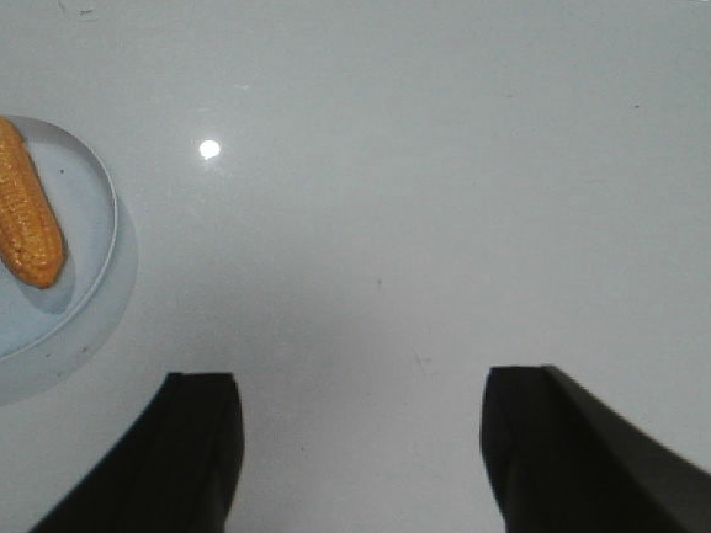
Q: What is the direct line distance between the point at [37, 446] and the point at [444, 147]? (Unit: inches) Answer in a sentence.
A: A straight line from the point at [37, 446] to the point at [444, 147] would be 13.6 in long.
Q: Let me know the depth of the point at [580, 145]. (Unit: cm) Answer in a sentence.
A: The point at [580, 145] has a depth from the camera of 46.8 cm.
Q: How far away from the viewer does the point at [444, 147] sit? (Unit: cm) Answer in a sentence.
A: The z-distance from the camera to the point at [444, 147] is 46.4 cm.
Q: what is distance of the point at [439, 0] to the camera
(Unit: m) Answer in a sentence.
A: The camera sees the point at [439, 0] at a depth of 0.513 m.
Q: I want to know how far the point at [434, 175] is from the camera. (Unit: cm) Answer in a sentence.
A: In this image, the depth of the point at [434, 175] is roughly 45.6 cm.
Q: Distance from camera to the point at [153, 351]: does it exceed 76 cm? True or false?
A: false
